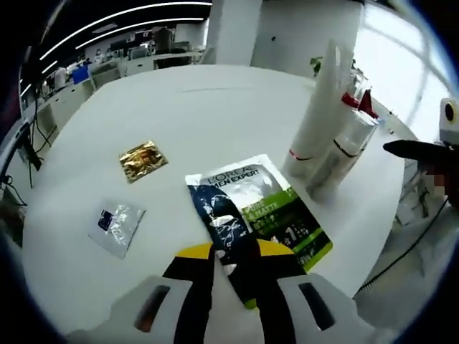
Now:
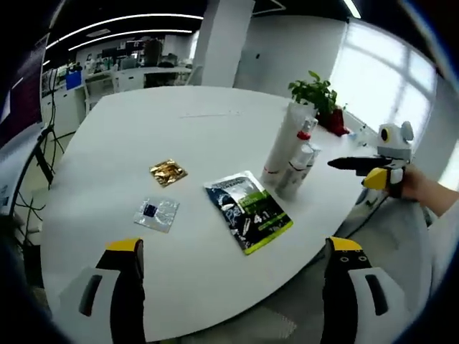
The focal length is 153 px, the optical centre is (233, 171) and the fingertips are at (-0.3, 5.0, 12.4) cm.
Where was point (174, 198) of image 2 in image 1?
[140, 202]
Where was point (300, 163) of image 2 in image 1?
[354, 143]
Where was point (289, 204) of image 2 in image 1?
[326, 212]
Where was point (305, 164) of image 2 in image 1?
[360, 146]
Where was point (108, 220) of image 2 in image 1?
[66, 227]
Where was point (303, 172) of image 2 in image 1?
[354, 159]
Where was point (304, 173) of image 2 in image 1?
[353, 162]
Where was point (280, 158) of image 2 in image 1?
[317, 135]
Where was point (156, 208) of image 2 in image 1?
[112, 216]
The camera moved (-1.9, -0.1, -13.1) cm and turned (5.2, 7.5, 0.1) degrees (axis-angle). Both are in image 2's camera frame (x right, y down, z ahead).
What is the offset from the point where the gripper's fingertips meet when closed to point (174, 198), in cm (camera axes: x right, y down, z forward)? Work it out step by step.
In image 1: (140, 202)
Lens distortion: too large to triangulate
Depth ≈ 26.3 cm
Right of the camera ≈ -10.8 cm
Down from the camera ≈ 5.0 cm
From the fingertips = (right, down, depth) - fingertips = (-10.8, 5.0, 26.3) - (-0.3, 5.0, 12.4) = (-10.5, 0.0, 13.9) cm
Between the fingers? no
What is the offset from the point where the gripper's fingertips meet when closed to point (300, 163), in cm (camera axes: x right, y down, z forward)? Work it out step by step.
In image 1: (354, 143)
Lens distortion: too large to triangulate
Depth ≈ 26.2 cm
Right of the camera ≈ 12.5 cm
Down from the camera ≈ -1.6 cm
From the fingertips = (right, down, depth) - fingertips = (12.5, -1.6, 26.2) - (-0.3, 5.0, 12.4) = (12.8, -6.6, 13.8) cm
Between the fingers? no
